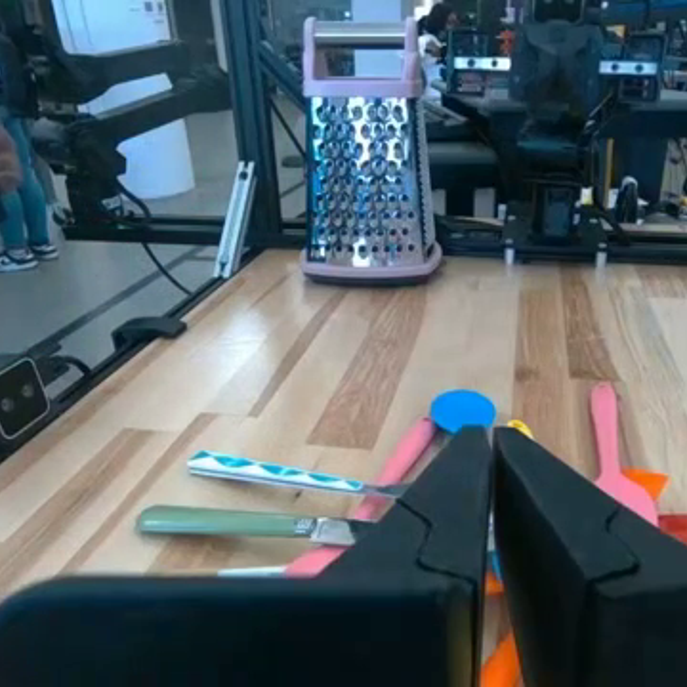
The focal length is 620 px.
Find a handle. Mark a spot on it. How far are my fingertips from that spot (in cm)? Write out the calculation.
Where the fingertips would meet: pixel (495, 455), depth ≈ 10.9 cm
Handle: pixel (161, 518), depth ≈ 33.2 cm
Forward = object depth - fingertip depth = 33.2 - 10.9 = 22.3 cm
Right of the fingertips ≈ -15.8 cm
Down from the fingertips ≈ 7.2 cm
Total distance = √(forward² + right² + down²) = √(22.3² + (-15.8)² + 7.2²) = 28.3 cm
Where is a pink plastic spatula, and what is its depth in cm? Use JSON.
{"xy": [603, 401], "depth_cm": 44.6}
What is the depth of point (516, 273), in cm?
70.4
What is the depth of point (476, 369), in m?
0.50
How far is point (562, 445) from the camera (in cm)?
40.8
